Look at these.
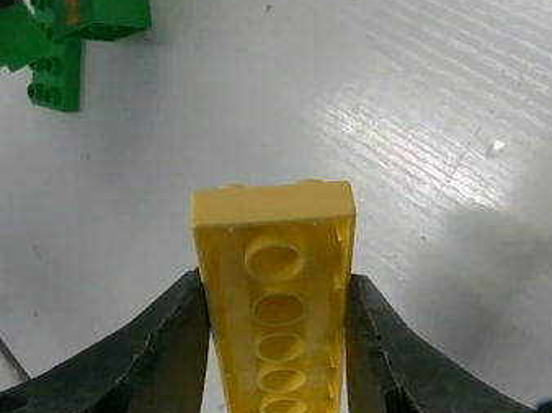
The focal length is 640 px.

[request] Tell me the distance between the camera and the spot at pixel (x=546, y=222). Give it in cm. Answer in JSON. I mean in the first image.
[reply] {"answer_cm": 19}
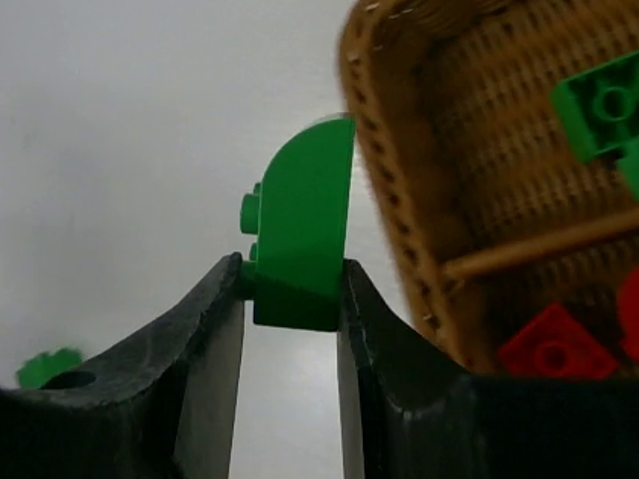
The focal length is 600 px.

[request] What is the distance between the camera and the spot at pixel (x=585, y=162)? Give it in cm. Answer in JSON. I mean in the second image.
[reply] {"answer_cm": 25}
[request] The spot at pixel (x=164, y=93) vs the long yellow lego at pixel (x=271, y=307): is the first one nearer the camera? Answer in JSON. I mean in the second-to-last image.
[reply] {"answer": false}
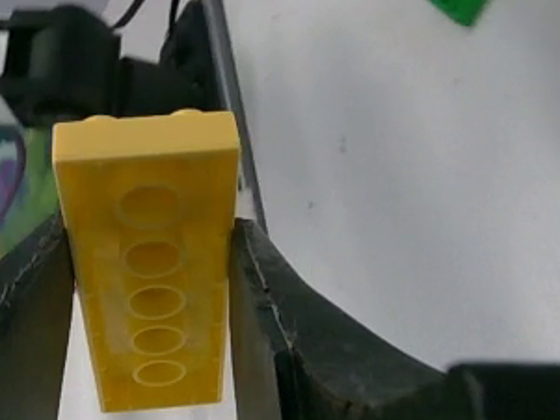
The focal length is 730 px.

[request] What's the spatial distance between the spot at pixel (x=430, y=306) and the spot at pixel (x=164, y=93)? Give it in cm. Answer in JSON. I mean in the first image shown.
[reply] {"answer_cm": 16}
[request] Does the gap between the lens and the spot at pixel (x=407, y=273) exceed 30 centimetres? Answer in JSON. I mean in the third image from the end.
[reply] {"answer": false}
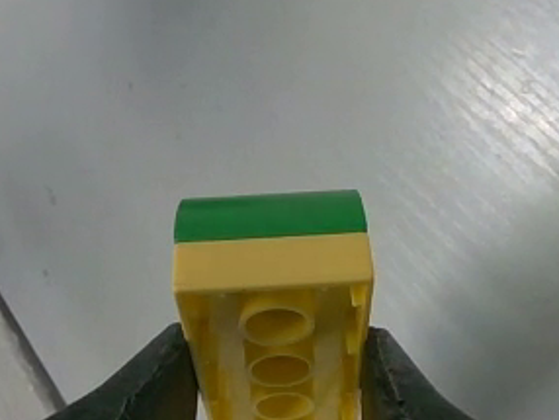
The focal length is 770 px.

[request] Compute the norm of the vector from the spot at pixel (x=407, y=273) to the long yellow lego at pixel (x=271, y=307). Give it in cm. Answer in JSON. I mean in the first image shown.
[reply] {"answer_cm": 10}
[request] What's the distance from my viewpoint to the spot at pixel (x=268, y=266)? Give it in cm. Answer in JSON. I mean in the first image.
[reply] {"answer_cm": 13}
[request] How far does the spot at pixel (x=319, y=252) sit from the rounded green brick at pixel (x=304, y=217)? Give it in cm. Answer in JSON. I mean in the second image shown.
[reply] {"answer_cm": 1}
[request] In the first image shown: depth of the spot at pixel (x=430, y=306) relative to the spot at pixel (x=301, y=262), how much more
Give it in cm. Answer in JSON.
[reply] {"answer_cm": 9}
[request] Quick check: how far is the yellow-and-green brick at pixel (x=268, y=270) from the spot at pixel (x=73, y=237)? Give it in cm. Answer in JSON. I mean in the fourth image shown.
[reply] {"answer_cm": 25}
